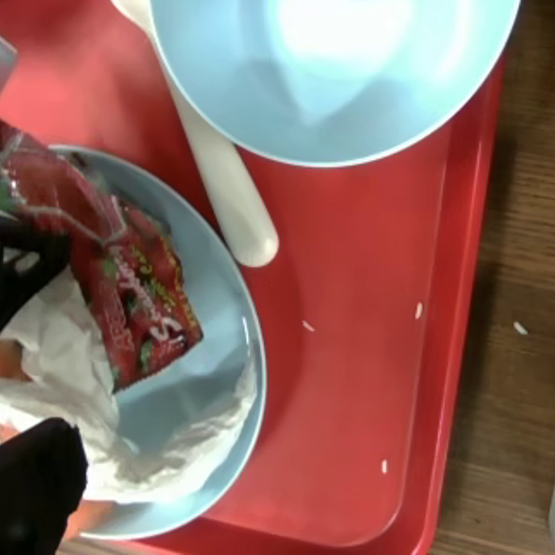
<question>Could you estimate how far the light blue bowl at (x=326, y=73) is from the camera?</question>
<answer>The light blue bowl at (x=326, y=73) sits about 0.219m away.</answer>
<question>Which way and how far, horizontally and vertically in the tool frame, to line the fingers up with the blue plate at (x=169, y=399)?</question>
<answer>The alignment correction needed for the blue plate at (x=169, y=399) in gripper coordinates is 0.070m left and 0.103m down.</answer>
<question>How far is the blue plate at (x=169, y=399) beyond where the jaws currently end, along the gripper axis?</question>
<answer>0.135m.</answer>
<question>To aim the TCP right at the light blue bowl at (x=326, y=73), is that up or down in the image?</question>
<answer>Direction: up.</answer>
